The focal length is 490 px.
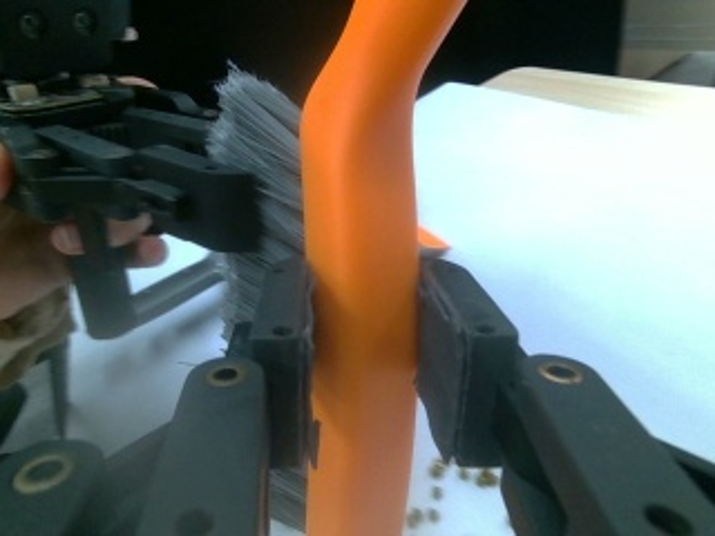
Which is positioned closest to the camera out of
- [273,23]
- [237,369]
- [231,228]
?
[237,369]

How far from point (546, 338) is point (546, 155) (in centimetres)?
20.1

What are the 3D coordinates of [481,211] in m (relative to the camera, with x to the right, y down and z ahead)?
(0.093, -0.043, 0.377)

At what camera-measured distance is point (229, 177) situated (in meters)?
0.129

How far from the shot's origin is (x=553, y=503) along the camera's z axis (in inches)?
2.49

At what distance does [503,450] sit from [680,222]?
295mm

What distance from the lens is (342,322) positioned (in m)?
0.090

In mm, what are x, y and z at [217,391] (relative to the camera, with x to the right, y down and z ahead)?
(-19, 16, 63)

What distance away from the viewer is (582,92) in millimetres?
516

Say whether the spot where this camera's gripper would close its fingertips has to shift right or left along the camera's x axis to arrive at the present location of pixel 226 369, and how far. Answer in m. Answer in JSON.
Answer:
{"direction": "left", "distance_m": 0.018}

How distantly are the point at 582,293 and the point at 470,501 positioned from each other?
0.138 meters

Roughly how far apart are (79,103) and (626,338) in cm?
27.0

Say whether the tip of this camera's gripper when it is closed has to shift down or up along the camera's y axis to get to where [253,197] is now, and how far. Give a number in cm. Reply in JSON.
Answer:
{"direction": "up", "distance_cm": 2.6}

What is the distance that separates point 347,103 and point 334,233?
22 millimetres

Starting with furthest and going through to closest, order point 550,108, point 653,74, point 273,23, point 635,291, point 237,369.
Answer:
point 653,74 → point 273,23 → point 550,108 → point 635,291 → point 237,369

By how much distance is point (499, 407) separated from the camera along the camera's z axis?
0.244 feet

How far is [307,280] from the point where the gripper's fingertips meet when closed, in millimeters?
24

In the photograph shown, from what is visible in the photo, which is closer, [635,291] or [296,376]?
[296,376]

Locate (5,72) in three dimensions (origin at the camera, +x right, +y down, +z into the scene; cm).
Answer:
(-12.7, -7.0, 16.4)

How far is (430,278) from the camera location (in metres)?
0.095

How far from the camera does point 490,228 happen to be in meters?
0.357

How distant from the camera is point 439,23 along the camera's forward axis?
82 millimetres

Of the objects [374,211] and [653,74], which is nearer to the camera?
[374,211]

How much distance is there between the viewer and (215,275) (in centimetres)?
35.8

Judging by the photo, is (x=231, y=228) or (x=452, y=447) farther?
(x=231, y=228)

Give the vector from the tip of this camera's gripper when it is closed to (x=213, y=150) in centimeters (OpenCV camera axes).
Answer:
(-4.4, -4.2, 3.3)

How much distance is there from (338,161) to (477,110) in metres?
0.478
